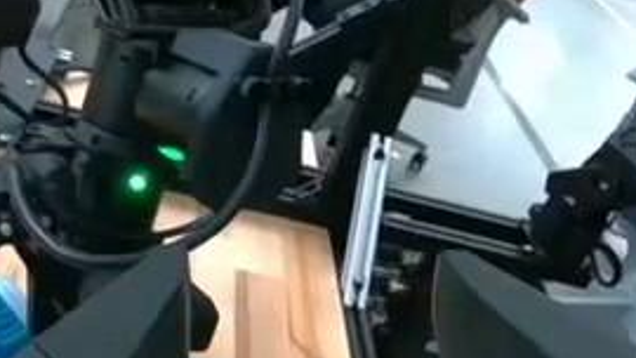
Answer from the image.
Prompt: Give me the depth of point (10,74).
1) 147.5 centimetres
2) 70.1 centimetres
Response: 2

Prompt: Is point (133,27) nearer to the camera than point (559,95), or the other way round?
1) point (133,27)
2) point (559,95)
Response: 1

Prompt: What's the distance from my viewpoint to point (378,163)?
1) 21.6 centimetres
2) 38.8 centimetres
3) 12.1 centimetres
4) 69.6 centimetres
Response: 4

